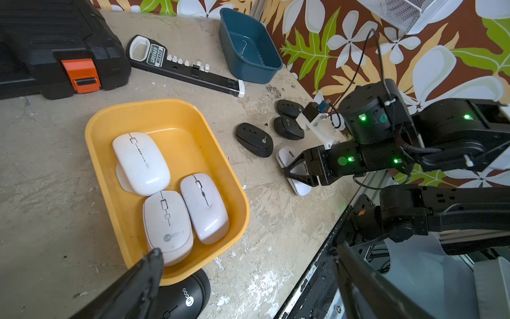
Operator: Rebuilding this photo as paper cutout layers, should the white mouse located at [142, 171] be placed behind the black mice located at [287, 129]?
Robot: no
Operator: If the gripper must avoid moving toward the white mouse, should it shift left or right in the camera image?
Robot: right
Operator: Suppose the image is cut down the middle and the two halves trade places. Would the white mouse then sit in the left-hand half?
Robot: no
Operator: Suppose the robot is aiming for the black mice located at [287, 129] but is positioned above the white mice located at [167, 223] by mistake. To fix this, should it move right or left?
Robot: right
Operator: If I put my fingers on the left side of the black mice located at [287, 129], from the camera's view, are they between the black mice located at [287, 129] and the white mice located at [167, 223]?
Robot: yes
